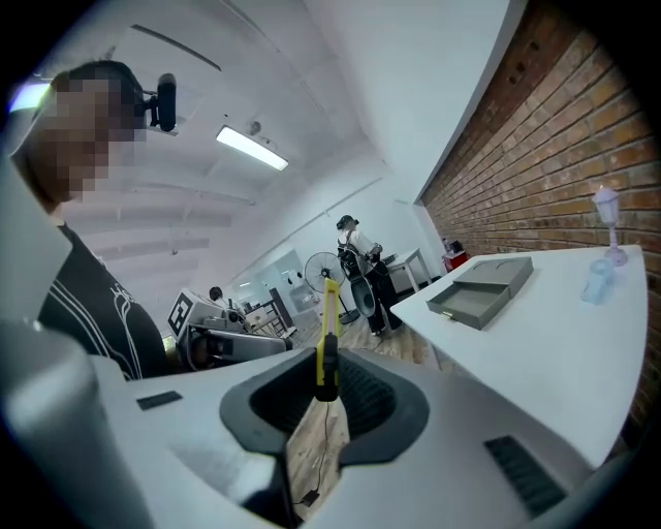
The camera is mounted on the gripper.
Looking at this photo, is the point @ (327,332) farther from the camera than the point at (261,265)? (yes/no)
No
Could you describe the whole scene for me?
This is a wide, rounded view of an indoor workspace with white walls, a lit ceiling and a brick wall on the right. A person with a blurred face and a dark top is close by on the left, while another person stands near a large fan further back. A white table on the right holds an open grey box and a pale purple lamp-shaped object, and a yellow and black tool is between the dark jaws in front.
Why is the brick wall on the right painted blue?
It isn't blue; it's reddish-brown.
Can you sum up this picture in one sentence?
A fisheye view from a gripper shows its dark jaws around a yellow and black tool, with people and white tables in a bright room behind it.
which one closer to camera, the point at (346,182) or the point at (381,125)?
The point at (381,125)
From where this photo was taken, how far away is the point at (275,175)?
9.4 feet
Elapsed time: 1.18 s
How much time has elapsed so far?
1.18 s
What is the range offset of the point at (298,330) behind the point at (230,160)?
5.4 feet
